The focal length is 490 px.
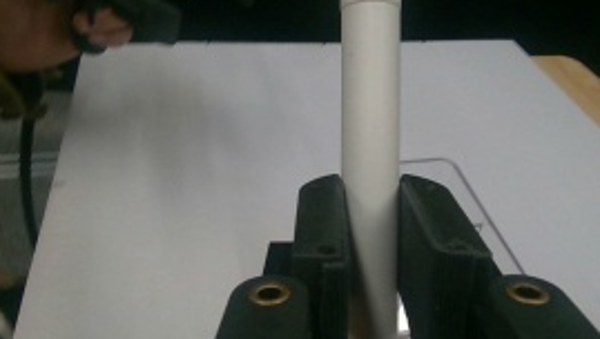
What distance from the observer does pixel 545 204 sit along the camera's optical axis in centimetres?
39.1

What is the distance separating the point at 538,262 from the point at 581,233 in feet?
0.183

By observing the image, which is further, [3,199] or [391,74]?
[3,199]

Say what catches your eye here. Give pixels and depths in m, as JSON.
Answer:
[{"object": "white pen", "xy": [371, 99], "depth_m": 0.099}]

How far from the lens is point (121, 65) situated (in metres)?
0.483

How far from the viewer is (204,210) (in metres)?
0.352

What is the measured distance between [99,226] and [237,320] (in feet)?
0.981

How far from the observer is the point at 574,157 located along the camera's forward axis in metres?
0.442

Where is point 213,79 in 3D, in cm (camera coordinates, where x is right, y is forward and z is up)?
(-8.5, 48.4, 8.9)

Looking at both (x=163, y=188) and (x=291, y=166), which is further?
(x=291, y=166)

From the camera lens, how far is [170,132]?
1.359 feet

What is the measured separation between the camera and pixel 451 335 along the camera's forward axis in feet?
0.240

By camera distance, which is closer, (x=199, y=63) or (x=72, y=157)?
(x=72, y=157)

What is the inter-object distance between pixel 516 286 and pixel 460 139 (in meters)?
0.400

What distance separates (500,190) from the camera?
0.399m

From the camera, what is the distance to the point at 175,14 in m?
0.269

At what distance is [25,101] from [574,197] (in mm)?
459

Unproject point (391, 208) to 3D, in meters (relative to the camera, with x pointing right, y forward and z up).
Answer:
(0.018, 0.096, -0.008)
